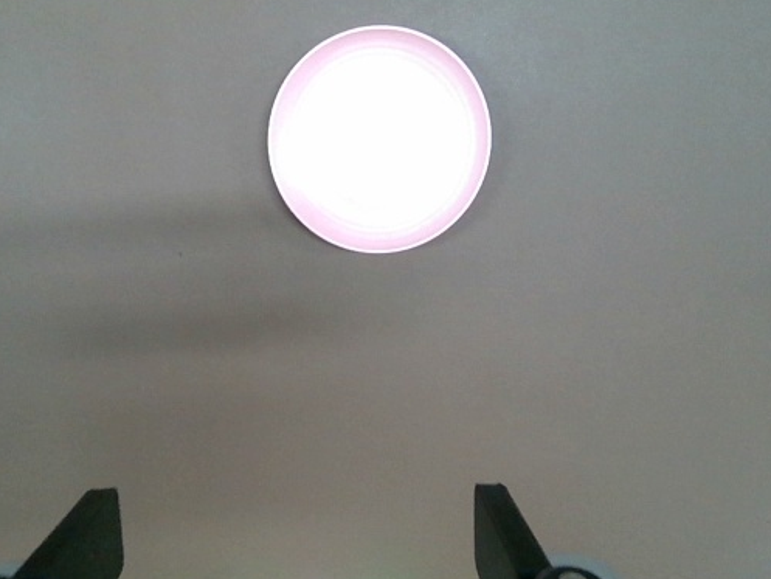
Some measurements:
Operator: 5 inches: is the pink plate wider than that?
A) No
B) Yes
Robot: B
